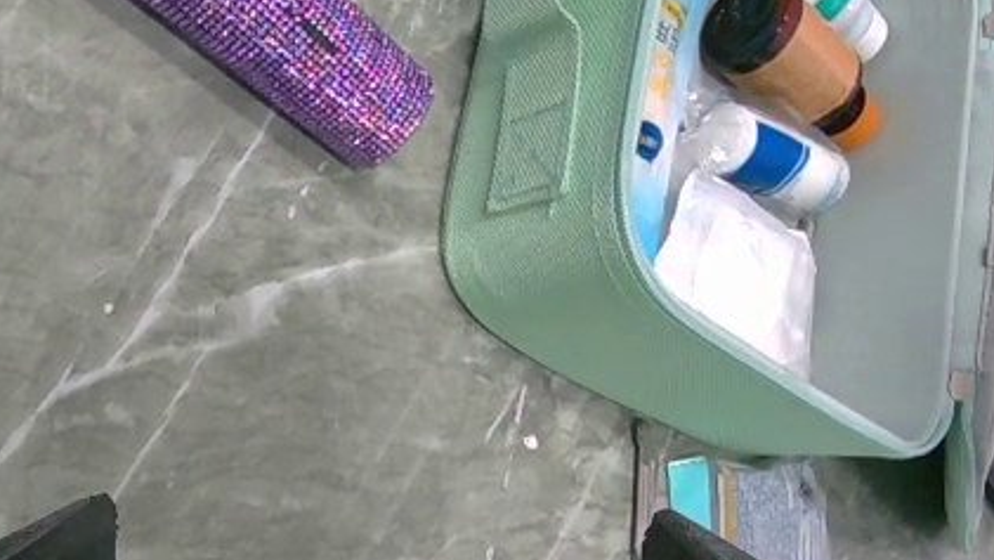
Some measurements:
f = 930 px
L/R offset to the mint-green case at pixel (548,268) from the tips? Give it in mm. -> Right 46 mm.
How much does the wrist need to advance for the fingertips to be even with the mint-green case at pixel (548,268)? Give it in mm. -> 136 mm.
